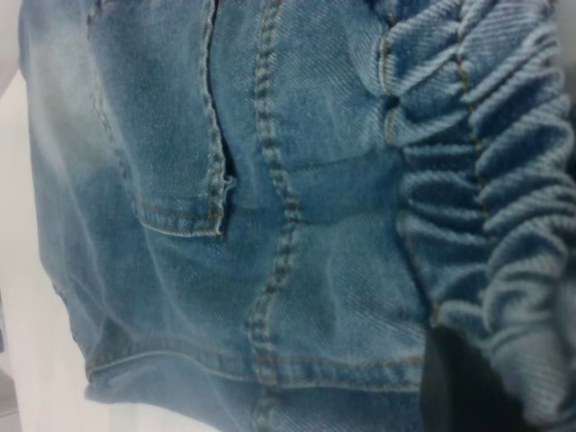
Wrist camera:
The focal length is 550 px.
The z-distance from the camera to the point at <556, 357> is 4.3 inches.
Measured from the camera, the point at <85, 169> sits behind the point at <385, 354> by 6.4 inches.
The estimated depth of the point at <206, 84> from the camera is 8.7 inches.
